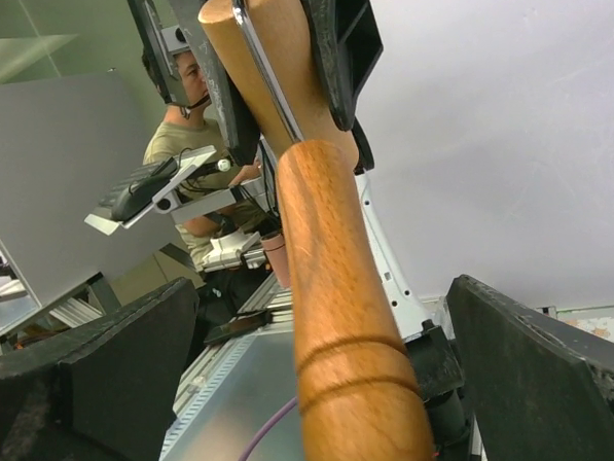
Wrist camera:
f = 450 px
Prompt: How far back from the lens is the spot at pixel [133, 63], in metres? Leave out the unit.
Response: 2.7

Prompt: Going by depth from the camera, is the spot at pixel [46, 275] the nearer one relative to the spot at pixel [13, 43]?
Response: yep

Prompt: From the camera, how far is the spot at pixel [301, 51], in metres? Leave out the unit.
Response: 0.2

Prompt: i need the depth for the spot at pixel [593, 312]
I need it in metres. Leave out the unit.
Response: 0.6

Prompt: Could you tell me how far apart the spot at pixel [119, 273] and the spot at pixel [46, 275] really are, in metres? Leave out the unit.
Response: 0.4

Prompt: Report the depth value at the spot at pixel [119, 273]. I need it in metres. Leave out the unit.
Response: 2.3

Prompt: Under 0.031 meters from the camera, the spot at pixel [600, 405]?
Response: nope

